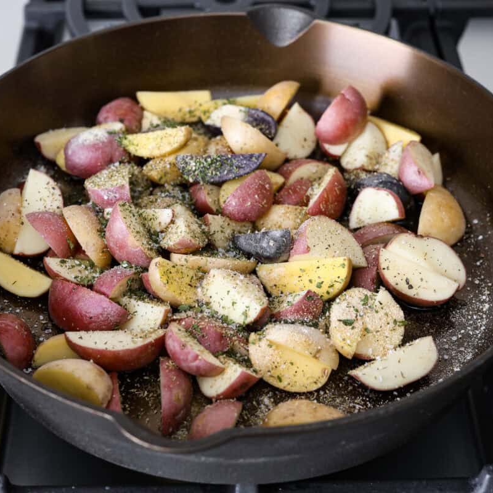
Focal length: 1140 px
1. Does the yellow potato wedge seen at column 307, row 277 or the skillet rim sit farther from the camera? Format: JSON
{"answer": "yellow potato wedge"}
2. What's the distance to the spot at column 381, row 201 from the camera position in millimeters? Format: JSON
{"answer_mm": 630}
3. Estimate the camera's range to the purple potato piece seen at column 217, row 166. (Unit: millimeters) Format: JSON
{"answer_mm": 631}
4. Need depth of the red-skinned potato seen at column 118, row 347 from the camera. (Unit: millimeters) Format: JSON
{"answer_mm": 550}
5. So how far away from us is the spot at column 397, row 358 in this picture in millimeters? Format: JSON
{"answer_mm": 561}
